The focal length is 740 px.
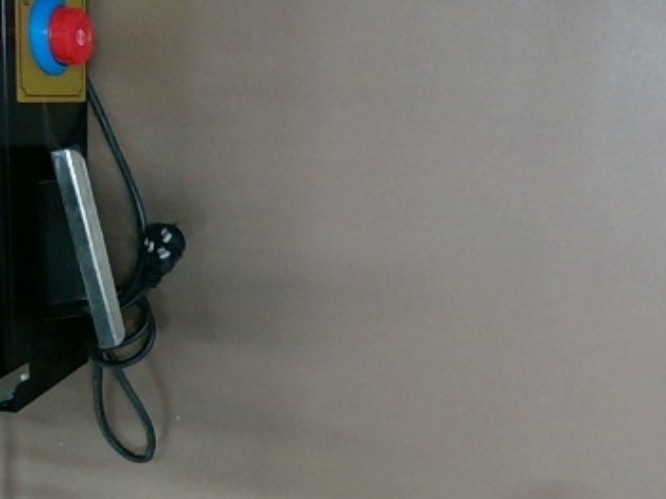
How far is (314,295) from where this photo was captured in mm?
621

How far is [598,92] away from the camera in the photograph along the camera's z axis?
1.779 ft

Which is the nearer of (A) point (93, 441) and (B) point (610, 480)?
(B) point (610, 480)

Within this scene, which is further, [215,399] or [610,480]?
[215,399]

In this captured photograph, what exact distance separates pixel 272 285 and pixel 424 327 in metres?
0.131

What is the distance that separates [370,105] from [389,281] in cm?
14.3

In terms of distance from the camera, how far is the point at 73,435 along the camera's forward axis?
27.53 inches

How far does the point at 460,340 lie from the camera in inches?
23.78

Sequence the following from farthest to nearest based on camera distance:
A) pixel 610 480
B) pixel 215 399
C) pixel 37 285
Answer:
pixel 215 399 > pixel 610 480 > pixel 37 285

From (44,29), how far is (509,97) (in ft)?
1.085

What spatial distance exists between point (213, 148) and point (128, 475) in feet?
1.028

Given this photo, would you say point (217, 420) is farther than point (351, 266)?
Yes

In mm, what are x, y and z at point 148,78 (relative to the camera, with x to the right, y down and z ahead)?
(-142, -134, 607)

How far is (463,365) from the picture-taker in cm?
60.8

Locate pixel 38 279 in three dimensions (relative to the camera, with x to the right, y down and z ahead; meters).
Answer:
(-0.205, 0.022, 0.551)

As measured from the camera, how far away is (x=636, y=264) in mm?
562

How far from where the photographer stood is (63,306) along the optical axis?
56.7 centimetres

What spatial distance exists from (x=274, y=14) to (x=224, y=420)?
345 millimetres

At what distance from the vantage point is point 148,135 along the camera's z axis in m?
0.618

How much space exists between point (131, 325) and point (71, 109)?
181 mm

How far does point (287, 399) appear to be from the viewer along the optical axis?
25.46 inches

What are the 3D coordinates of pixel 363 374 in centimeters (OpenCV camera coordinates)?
(2.7, 10.7, 62.8)

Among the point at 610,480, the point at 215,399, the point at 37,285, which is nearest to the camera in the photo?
the point at 37,285
